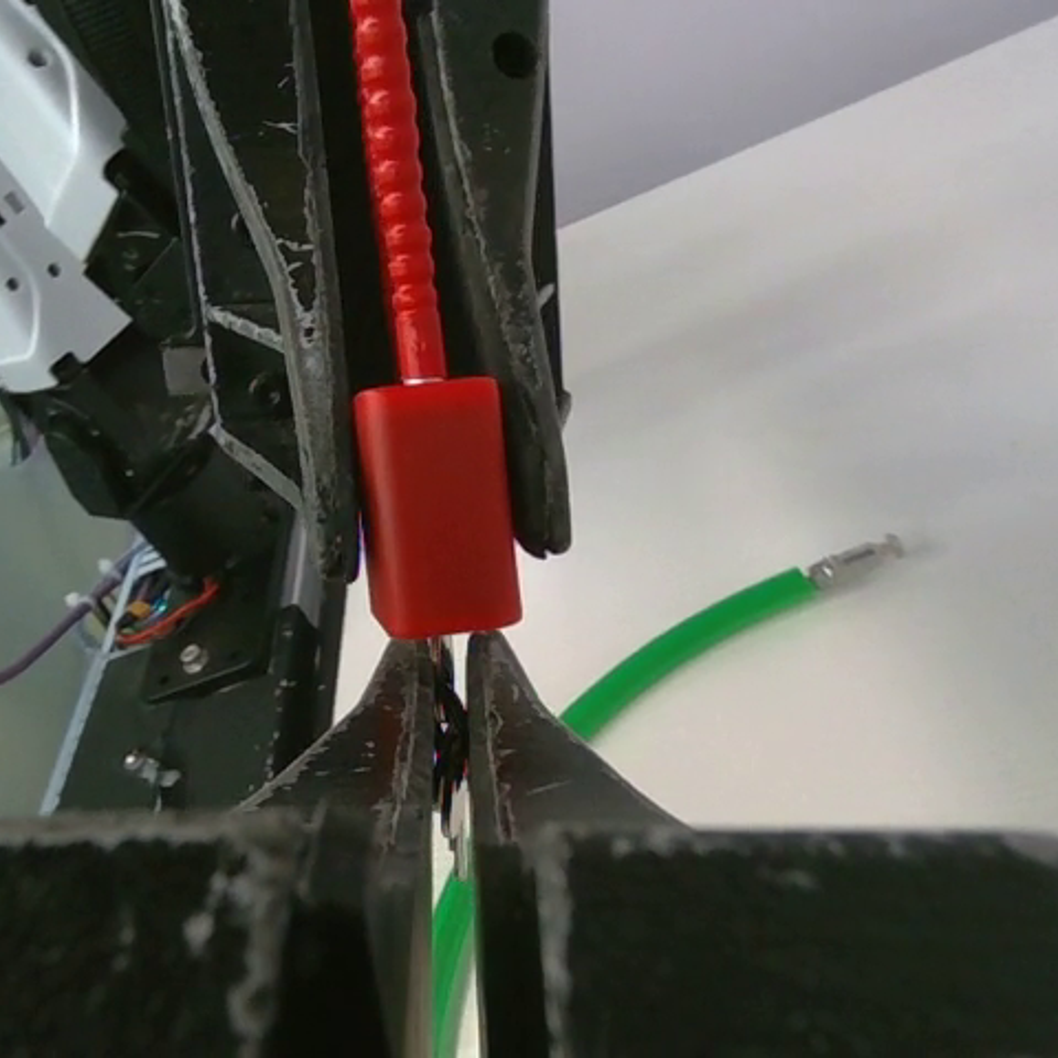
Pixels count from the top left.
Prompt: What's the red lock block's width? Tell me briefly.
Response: To fit around the red lock block, the fingers should spread 1.7cm.

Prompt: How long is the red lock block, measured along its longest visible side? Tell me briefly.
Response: The overall length of the red lock block works out to 2.9cm.

